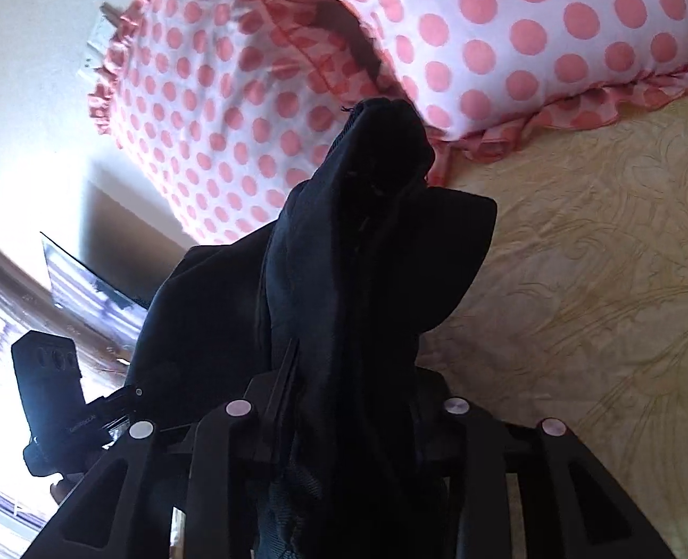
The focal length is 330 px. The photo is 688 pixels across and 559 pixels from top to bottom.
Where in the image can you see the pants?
(364, 257)

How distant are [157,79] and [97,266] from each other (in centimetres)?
72.1

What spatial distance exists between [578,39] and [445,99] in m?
0.130

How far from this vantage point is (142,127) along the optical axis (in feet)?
1.309

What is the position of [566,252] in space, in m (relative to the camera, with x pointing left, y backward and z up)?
(-0.120, -0.147, 0.013)

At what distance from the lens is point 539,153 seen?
19.4 cm

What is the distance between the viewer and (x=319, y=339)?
10.1 cm

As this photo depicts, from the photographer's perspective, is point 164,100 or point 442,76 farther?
point 164,100

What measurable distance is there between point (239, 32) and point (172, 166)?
0.787 feet

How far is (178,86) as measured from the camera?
326 millimetres

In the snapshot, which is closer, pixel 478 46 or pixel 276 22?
pixel 478 46

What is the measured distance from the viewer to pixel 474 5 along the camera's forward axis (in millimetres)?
155

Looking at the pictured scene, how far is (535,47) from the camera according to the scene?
0.159m

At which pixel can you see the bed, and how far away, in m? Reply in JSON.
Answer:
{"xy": [614, 289], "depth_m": 0.118}

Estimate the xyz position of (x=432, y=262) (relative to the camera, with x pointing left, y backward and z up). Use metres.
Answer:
(-0.032, -0.114, 0.006)

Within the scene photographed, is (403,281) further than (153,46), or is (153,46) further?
(153,46)

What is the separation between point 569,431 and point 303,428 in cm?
7.7

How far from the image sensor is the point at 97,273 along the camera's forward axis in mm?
802

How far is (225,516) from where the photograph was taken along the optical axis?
45 mm
